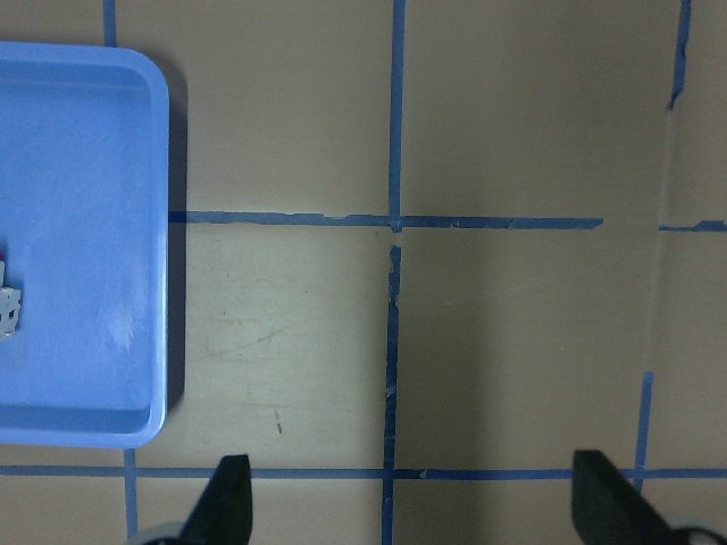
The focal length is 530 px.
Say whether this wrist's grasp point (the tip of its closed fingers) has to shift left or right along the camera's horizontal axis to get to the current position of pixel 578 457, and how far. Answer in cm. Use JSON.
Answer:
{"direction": "right", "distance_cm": 4.5}

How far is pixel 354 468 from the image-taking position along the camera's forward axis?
49.4cm

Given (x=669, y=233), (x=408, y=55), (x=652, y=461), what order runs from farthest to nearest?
(x=652, y=461) → (x=669, y=233) → (x=408, y=55)

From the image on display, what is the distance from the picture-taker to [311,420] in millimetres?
486

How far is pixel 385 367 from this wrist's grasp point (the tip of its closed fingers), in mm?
322

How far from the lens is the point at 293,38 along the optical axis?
436 millimetres

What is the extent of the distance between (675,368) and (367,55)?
399 mm

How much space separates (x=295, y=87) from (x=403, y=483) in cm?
37.2

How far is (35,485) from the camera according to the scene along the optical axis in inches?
19.18

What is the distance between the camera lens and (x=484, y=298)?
47.4 cm

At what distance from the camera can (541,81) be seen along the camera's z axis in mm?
447

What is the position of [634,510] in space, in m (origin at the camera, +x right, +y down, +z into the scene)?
(0.058, 0.052, 0.114)

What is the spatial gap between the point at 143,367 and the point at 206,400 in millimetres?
63

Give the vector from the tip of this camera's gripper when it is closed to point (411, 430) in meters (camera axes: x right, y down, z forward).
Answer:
(0.029, 0.090, 0.330)

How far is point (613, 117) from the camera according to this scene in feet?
1.49

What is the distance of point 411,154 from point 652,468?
0.38 meters

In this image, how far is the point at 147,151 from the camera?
0.44 meters

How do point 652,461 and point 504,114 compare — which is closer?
point 504,114

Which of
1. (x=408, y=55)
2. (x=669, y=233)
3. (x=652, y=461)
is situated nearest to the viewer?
(x=408, y=55)

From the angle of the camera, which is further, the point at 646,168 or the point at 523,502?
the point at 523,502

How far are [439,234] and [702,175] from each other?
0.24m

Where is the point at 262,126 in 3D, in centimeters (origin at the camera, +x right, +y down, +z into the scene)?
(-9.0, -12.3, 44.6)

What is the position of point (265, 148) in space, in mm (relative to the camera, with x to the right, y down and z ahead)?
(-88, -105, 449)

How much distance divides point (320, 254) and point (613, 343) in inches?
11.06

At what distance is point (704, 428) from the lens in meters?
0.50

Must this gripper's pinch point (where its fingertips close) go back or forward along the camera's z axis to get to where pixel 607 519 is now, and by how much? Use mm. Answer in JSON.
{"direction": "back", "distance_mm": 36}

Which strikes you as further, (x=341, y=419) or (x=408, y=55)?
(x=341, y=419)
